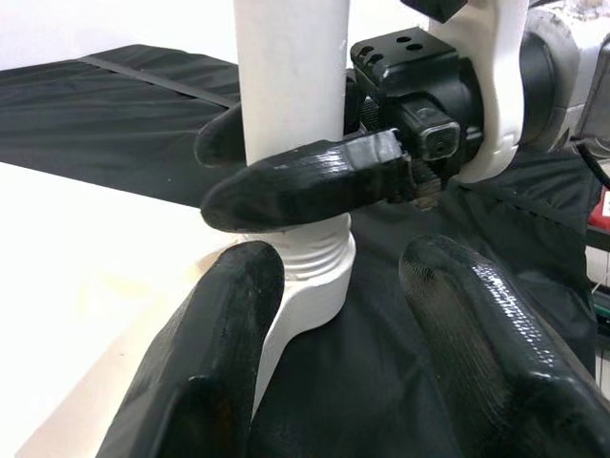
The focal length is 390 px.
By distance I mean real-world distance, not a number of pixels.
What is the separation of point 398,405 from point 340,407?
23 mm

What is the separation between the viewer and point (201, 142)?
16.7 cm

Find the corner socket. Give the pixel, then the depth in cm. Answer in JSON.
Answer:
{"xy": [310, 276], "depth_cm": 15.6}

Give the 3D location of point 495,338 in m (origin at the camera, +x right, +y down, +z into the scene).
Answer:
(0.029, 0.017, 0.060)

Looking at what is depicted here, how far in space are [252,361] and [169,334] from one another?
1.6cm

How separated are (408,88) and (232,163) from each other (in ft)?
0.274

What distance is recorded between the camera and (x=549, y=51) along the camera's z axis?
140 millimetres

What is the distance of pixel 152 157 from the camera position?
0.890 ft

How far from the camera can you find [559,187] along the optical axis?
11.33 inches

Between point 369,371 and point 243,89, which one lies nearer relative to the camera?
point 243,89

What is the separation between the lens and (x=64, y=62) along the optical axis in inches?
18.43

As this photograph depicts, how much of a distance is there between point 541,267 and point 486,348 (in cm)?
19.7

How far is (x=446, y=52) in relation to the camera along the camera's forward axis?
12.4cm

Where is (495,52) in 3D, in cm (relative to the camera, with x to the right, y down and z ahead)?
(5.8, -5.5, 11.8)

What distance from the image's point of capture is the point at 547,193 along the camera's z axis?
0.928ft

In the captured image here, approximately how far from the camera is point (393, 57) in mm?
128

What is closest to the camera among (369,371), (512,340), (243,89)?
(512,340)

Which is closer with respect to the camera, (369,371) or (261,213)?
(261,213)
